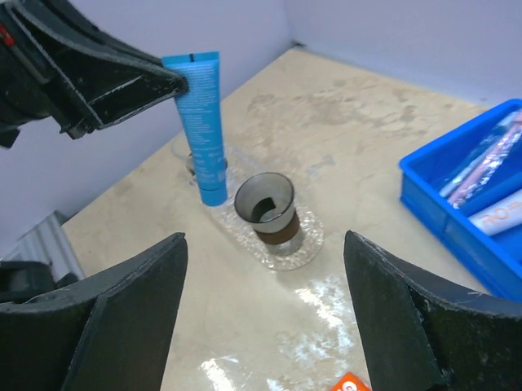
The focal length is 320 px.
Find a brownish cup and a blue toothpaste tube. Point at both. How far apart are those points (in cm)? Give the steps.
Brownish cup: pixel (267, 208), depth ≈ 48.7 cm
Blue toothpaste tube: pixel (204, 122), depth ≈ 27.4 cm
Offset across the image ≈ 9.5 cm
Depth offset = 48.7 − 27.4 = 21.3 cm
Distance = √(offset across the image² + depth offset²) = √(9.5² + 21.3²) = 23.3 cm
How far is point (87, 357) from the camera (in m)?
0.067
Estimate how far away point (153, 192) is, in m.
0.660
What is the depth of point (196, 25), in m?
0.698
